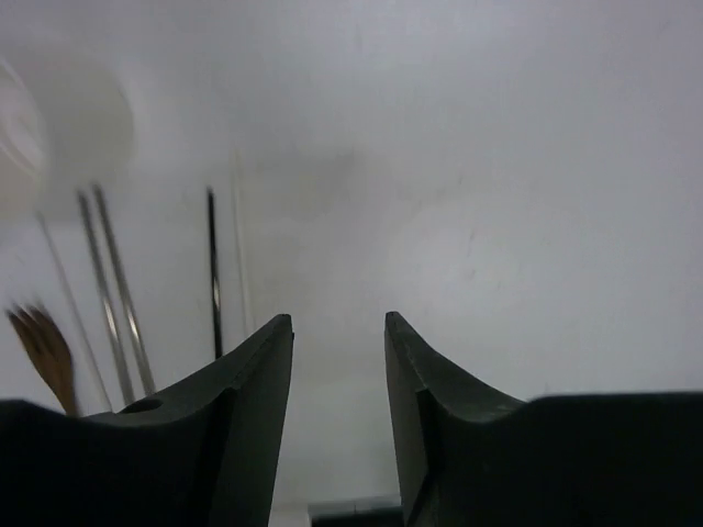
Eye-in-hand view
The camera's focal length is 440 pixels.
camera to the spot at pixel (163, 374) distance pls 28.1 centimetres.
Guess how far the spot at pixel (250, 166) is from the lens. 23.9 centimetres.
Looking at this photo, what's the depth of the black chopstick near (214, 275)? 26.0 centimetres.
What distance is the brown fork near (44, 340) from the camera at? 26.4 centimetres.
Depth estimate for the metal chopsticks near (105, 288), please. 25.8 centimetres.
